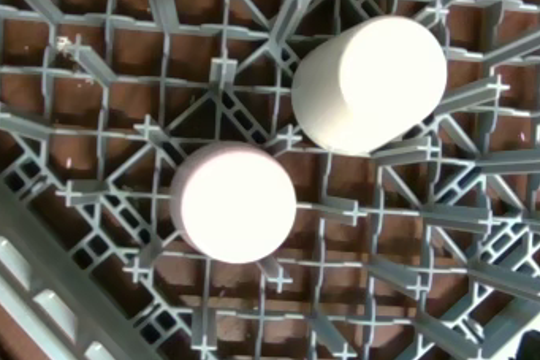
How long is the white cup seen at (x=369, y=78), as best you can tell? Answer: 3.6in.
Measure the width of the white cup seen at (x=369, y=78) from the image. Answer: 2.4in.
